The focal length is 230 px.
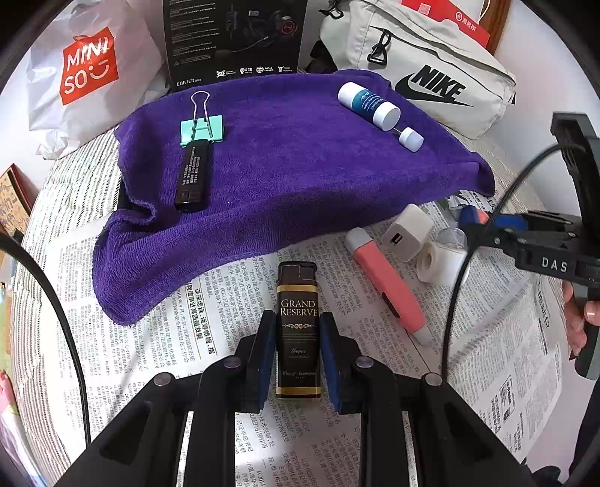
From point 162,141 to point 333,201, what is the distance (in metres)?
0.19

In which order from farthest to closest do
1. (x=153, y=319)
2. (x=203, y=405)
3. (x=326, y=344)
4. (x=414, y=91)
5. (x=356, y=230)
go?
(x=414, y=91)
(x=356, y=230)
(x=153, y=319)
(x=326, y=344)
(x=203, y=405)

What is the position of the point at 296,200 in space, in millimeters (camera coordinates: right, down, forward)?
(0, -32, 121)

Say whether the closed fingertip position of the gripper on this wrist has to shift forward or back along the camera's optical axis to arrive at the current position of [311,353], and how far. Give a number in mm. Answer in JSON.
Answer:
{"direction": "back", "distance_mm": 22}

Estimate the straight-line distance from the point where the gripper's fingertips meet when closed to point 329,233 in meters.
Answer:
0.06

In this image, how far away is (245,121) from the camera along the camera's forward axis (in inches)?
8.16

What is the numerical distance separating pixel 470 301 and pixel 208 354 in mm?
190

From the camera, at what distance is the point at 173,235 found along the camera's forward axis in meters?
0.10

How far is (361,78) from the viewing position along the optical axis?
246 mm

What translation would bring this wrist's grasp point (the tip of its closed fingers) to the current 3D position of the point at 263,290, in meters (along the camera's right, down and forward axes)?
(-0.019, -0.017, 0.004)

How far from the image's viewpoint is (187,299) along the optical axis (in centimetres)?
12.7

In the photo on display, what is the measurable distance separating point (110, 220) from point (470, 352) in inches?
9.69

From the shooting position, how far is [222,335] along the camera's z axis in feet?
0.39

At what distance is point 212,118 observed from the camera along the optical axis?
176 millimetres

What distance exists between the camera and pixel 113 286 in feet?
0.32

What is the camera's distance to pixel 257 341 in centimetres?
9.1

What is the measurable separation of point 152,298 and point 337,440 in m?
0.13

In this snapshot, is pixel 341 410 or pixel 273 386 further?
pixel 273 386

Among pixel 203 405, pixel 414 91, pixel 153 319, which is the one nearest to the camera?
pixel 203 405

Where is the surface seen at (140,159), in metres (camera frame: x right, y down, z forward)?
(-0.129, -0.083, 0.145)

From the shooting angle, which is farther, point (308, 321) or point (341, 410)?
point (308, 321)

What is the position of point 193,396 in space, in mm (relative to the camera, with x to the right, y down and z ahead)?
(-37, 49, 66)

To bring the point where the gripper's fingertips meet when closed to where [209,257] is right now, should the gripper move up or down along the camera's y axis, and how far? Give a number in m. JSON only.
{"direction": "up", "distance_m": 0.036}

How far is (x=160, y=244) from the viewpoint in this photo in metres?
0.10

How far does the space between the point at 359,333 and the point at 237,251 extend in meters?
0.09

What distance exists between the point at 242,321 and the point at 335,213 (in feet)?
0.28

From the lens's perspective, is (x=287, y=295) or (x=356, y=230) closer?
(x=287, y=295)
